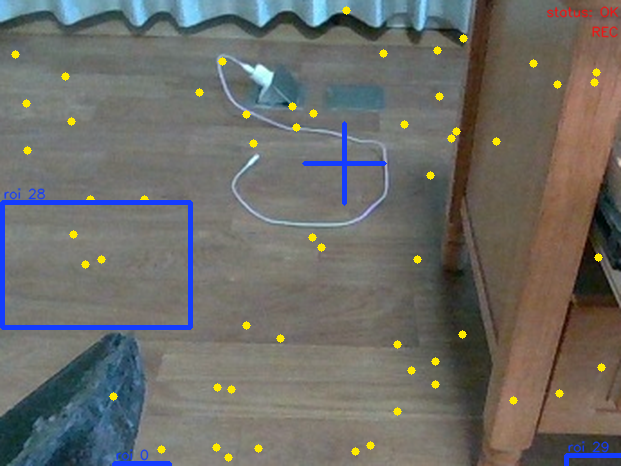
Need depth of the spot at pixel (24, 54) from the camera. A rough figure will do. about 1.6 m
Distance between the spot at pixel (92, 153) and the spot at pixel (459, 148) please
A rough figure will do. about 0.7 m
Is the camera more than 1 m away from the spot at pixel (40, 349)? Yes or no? no
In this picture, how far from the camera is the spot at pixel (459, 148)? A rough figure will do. about 0.9 m
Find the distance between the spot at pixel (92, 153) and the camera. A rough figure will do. about 1.3 m
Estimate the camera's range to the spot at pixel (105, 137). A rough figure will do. about 1.3 m
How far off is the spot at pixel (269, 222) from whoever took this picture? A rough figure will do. about 1.1 m
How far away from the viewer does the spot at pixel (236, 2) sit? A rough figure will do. about 1.7 m
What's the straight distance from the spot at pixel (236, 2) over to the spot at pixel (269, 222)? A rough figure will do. about 0.8 m
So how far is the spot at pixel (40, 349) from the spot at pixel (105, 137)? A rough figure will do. about 0.5 m
